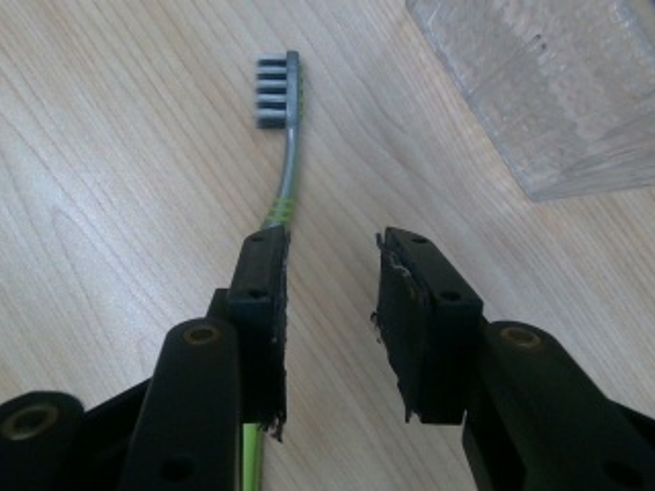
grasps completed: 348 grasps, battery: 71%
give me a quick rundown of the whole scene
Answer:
A toothbrush with a grey head and green on its handle lies on a light wood-grain surface, partly hidden by the left jaw of an open black gripper. A clear, angular plastic container sits at the upper right, cut off by the frame.
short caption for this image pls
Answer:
Open black gripper over a toothbrush
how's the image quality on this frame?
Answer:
It's a bit soft and grainy, but the main shapes are still easy to make out.
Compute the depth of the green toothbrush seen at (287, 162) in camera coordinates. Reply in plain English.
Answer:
Its depth is about 16.5 centimetres.
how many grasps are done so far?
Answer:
348 grasps
